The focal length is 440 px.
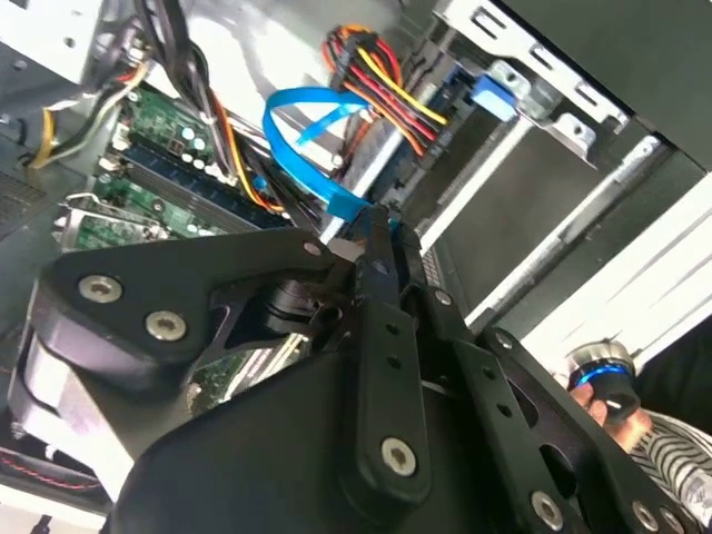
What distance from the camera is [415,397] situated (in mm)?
76

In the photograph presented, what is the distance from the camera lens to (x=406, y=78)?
22.6cm

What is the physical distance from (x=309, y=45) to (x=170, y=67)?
4.51 inches

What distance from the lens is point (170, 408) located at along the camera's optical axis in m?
0.070

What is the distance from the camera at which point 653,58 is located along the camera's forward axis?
0.476 feet

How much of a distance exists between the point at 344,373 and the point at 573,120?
14.7 cm

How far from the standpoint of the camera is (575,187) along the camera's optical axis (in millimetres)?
200

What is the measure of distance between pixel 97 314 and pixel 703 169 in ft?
0.664

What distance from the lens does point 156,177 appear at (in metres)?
0.310

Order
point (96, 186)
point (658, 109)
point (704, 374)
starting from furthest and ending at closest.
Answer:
point (704, 374) > point (96, 186) > point (658, 109)

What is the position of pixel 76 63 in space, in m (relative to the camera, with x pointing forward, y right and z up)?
(0.159, -0.101, 0.073)

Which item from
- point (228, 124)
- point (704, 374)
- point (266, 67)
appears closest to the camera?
point (228, 124)

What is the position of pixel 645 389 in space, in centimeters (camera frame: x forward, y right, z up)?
(71.5, 47.8, -20.5)

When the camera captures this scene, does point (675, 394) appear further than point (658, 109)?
Yes

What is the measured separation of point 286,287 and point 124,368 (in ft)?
0.144

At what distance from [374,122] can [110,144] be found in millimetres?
193

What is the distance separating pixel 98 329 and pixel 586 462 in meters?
0.095

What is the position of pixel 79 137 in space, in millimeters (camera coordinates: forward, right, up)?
(316, -199, 92)

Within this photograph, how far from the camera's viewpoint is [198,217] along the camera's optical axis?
0.349 meters

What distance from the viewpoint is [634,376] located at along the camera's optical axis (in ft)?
1.431

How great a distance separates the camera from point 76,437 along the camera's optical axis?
6.9cm

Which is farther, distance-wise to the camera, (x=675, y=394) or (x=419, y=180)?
(x=675, y=394)
